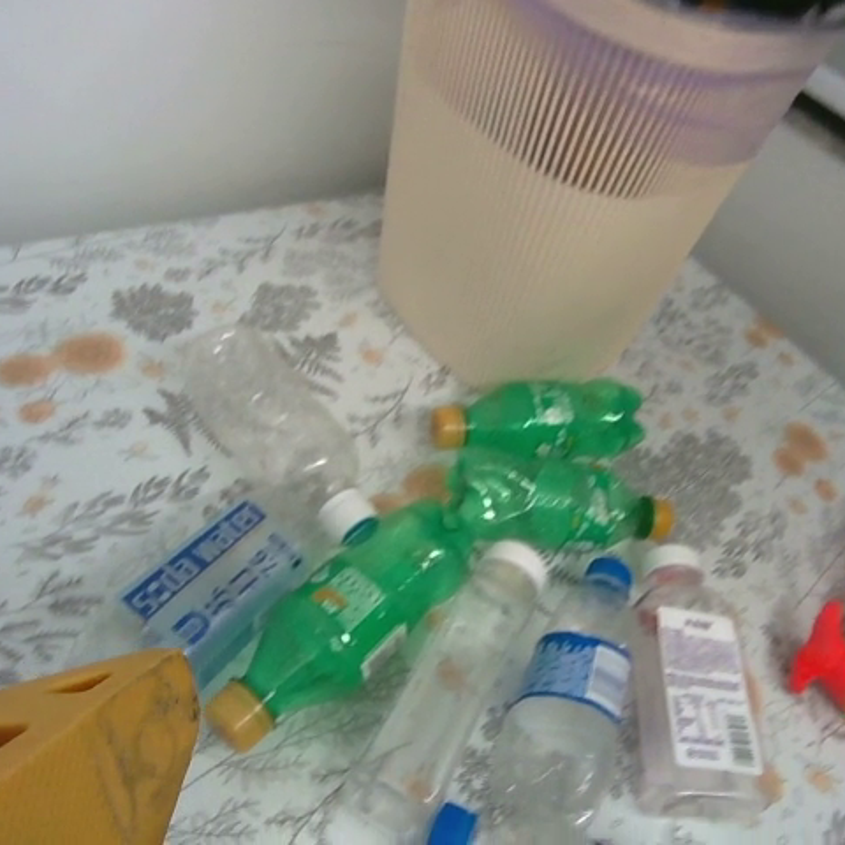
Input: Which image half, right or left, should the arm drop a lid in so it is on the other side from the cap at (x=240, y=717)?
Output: Right
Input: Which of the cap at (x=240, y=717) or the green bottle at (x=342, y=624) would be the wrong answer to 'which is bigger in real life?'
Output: The cap
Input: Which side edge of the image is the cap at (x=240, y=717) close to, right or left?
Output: Left
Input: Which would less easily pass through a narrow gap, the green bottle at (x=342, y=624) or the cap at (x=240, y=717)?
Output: The green bottle
